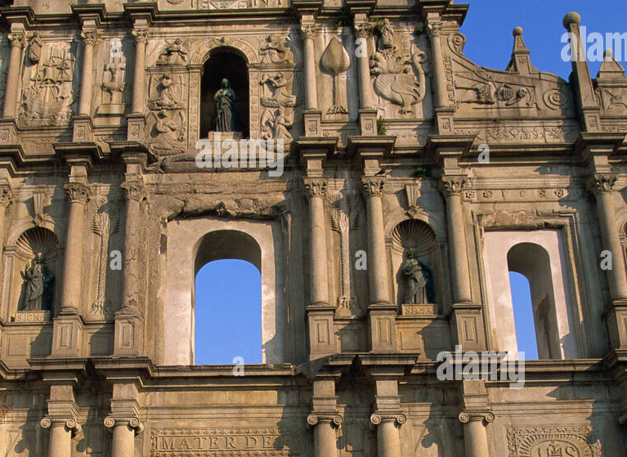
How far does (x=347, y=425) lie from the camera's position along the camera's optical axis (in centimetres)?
1752

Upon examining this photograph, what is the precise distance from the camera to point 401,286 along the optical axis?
62.8 ft

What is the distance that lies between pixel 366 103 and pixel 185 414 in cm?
693

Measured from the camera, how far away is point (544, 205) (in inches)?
781

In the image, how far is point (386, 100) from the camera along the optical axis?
2066 cm

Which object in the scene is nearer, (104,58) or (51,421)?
(51,421)

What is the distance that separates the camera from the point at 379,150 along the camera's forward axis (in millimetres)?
19458

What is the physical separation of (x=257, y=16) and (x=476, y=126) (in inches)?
198

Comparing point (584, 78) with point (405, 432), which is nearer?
point (405, 432)

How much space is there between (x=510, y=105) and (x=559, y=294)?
3.91 m

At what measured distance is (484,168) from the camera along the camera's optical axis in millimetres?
20038

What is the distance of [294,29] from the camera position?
70.0 feet

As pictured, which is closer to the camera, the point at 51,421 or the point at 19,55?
the point at 51,421

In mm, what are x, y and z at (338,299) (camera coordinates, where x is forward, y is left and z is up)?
(18571, -447, -1266)

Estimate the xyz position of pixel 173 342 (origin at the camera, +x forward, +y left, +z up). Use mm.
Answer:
(18652, 2528, -2056)

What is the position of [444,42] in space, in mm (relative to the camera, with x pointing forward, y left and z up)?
(21315, -2675, 3806)

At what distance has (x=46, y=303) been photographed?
18633 millimetres

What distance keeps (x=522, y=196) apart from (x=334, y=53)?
4.67 meters

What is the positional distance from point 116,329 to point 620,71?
11288mm

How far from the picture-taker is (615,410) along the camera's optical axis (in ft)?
59.0

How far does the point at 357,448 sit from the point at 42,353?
18.7 feet
